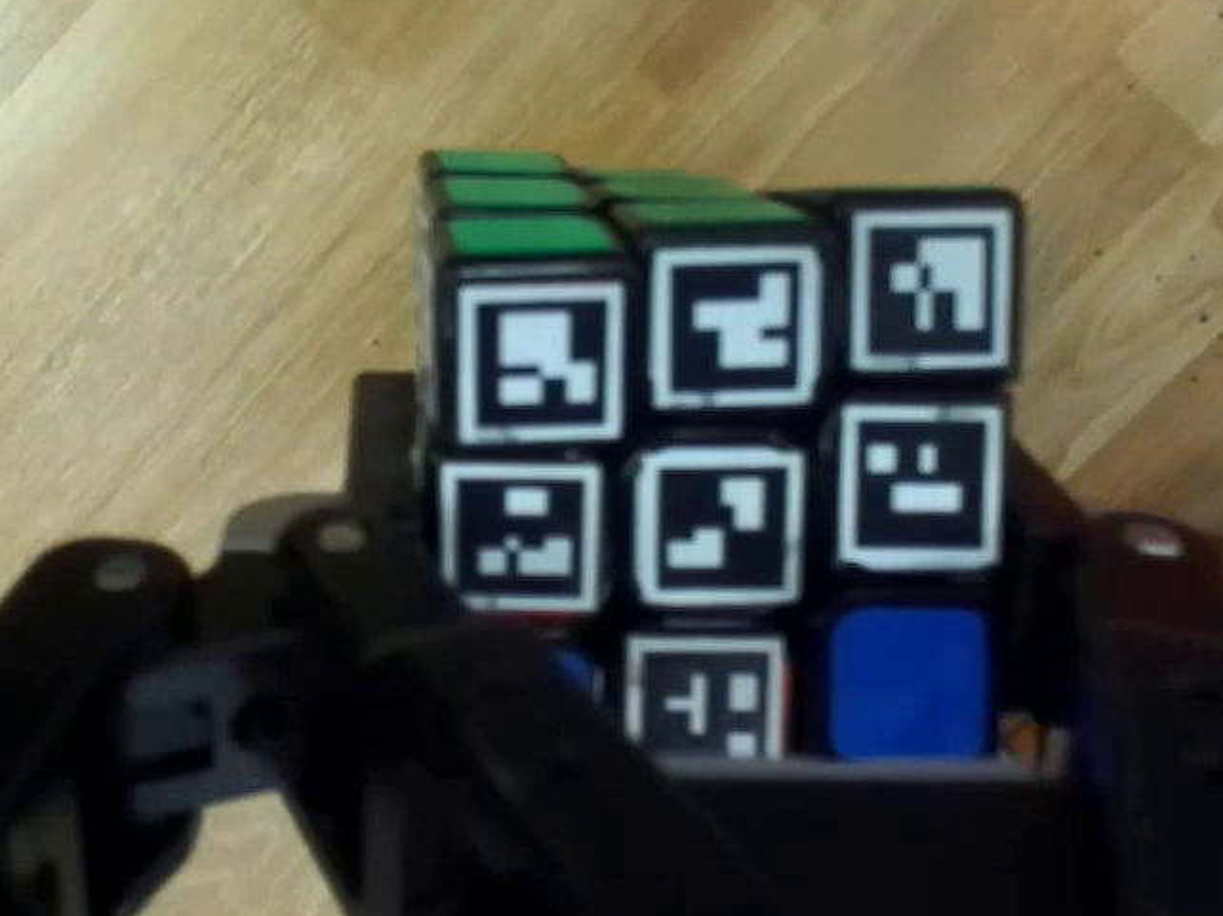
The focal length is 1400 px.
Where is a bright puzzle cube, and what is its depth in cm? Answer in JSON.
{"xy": [721, 353], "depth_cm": 13.3}
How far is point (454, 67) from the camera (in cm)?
25.7
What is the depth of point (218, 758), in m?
0.12
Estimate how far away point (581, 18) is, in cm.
25.5
